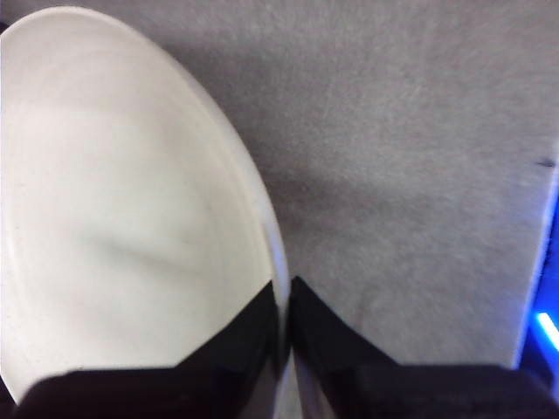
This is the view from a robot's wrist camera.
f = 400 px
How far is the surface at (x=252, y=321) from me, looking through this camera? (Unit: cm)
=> 9.8 cm
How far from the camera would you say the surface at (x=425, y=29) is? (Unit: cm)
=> 25.2 cm
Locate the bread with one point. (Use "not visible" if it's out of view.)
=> not visible
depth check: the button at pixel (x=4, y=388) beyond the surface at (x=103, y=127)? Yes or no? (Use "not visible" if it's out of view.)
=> not visible
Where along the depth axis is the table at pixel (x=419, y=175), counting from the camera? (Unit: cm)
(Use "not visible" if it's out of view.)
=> 25.0 cm
